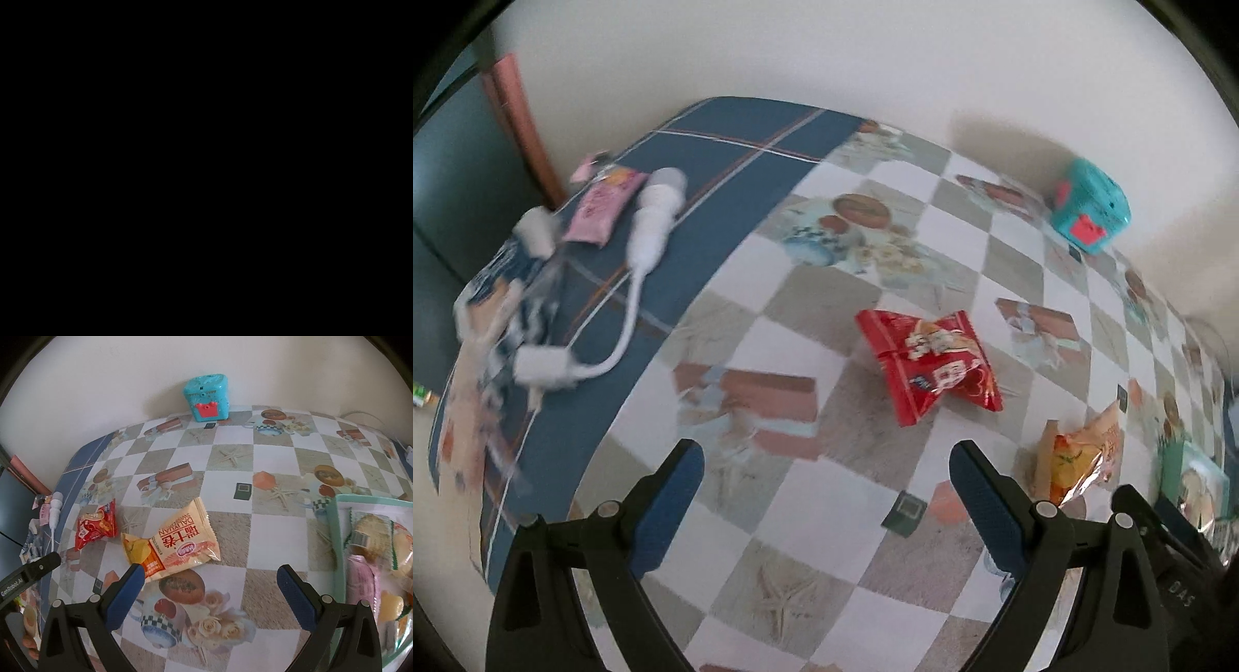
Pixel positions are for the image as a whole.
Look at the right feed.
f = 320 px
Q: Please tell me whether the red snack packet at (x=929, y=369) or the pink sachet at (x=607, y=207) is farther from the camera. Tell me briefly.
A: That's the pink sachet.
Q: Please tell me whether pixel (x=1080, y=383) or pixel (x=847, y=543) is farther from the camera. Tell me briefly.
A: That's pixel (x=1080, y=383).
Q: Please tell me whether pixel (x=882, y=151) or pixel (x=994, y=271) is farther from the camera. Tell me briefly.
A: That's pixel (x=882, y=151).
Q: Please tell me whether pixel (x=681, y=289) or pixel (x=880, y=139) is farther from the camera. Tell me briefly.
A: That's pixel (x=880, y=139).
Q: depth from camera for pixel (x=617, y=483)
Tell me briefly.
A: 15.6cm or so.
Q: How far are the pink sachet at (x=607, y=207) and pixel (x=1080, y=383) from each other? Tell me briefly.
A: Close to 44.6cm.
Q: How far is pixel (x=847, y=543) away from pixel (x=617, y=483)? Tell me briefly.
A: My estimate is 14.5cm.
